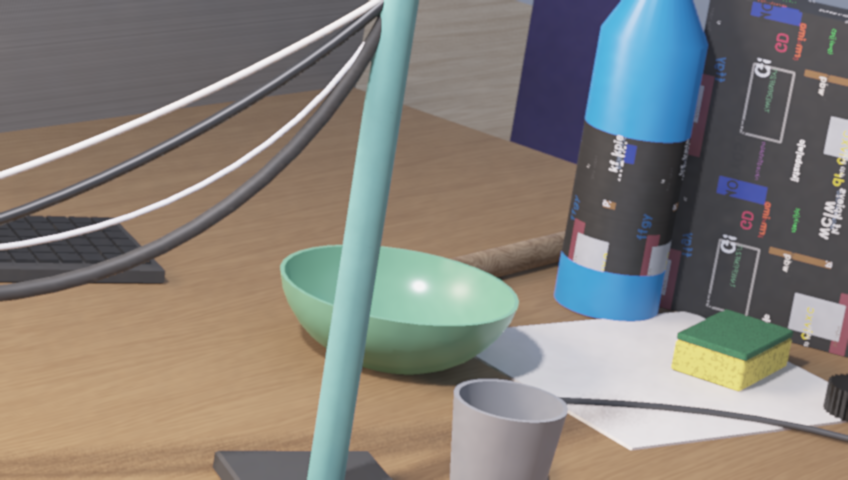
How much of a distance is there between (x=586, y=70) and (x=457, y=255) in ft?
9.078

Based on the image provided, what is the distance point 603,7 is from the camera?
502.8cm

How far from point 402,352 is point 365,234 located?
0.305 meters

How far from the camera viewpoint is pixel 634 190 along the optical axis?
7.181ft

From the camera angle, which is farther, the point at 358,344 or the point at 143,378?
the point at 143,378

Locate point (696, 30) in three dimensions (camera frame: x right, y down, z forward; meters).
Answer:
(0.220, -0.169, 2.174)

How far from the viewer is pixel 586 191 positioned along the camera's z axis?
2207 millimetres

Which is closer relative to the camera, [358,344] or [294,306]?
[358,344]

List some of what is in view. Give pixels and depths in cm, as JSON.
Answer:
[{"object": "sponge", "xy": [731, 350], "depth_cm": 209.1}]

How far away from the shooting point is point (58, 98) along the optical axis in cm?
253.3

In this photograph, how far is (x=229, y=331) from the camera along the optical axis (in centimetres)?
205.4

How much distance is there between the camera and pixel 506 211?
249.6 cm

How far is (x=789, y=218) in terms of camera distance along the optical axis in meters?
2.222

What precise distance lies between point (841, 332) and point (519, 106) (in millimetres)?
2977

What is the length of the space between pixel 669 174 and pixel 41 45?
0.642 metres

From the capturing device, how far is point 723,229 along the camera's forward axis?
2246mm

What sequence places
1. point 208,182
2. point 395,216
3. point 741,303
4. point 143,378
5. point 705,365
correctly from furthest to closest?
point 395,216
point 741,303
point 705,365
point 143,378
point 208,182

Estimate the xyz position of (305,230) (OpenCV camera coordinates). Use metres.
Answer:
(-0.103, -0.008, 2.339)
